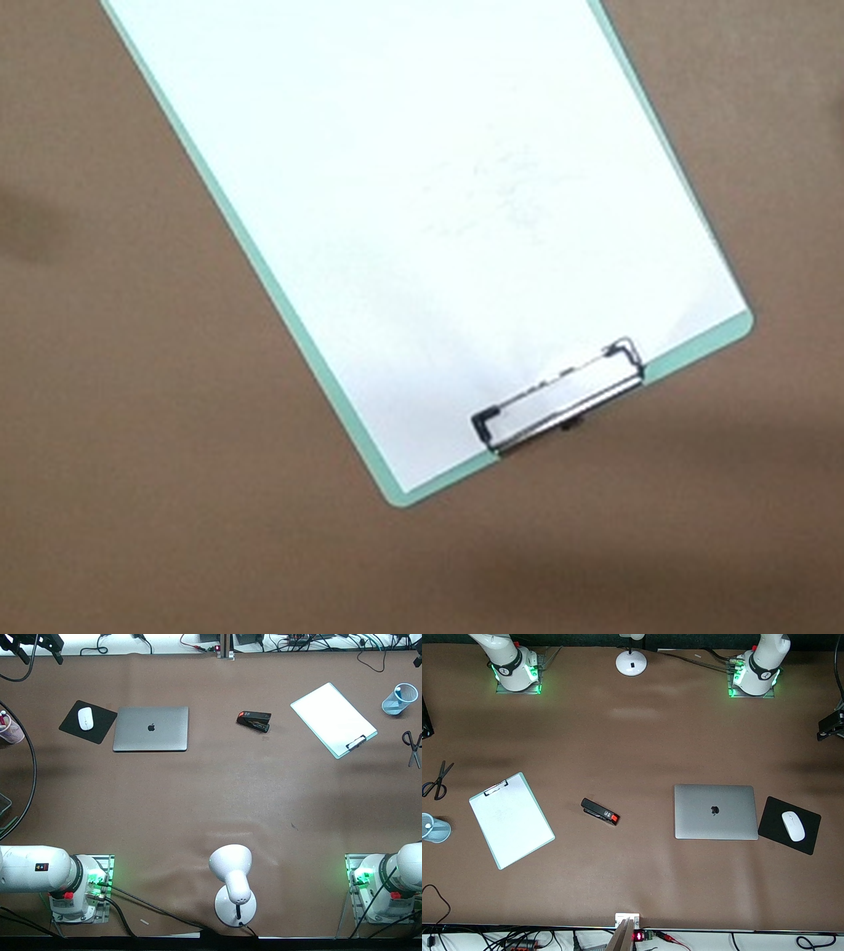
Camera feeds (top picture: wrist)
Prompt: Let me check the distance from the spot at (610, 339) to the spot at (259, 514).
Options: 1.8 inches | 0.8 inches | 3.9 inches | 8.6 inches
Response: 8.6 inches

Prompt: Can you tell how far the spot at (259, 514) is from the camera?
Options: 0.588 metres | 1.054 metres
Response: 0.588 metres

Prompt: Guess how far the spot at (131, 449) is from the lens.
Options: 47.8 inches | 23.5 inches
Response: 23.5 inches

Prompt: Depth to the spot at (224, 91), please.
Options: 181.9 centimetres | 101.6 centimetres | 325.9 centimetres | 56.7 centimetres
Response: 56.7 centimetres

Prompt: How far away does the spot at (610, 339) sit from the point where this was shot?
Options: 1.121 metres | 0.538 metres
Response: 0.538 metres

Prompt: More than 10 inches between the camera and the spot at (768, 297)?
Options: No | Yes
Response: Yes

